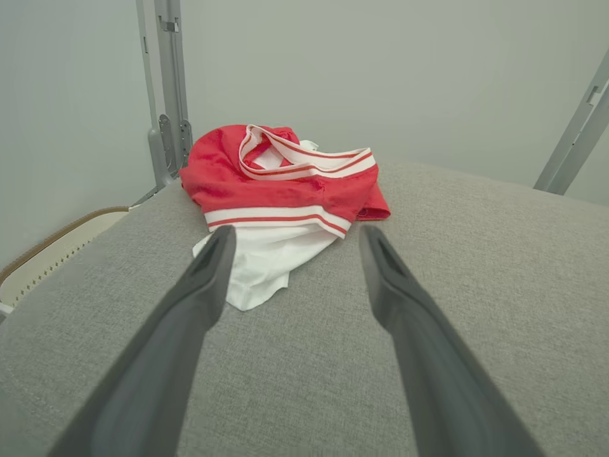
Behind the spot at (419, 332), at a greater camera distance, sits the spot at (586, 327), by 0.178 meters.
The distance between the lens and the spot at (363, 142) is 0.817 meters.
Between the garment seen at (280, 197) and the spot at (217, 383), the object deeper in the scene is the garment seen at (280, 197).
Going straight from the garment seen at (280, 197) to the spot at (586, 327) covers 0.264 meters.
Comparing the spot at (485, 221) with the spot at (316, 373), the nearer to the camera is the spot at (316, 373).
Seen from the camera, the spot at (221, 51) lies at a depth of 0.776 meters.
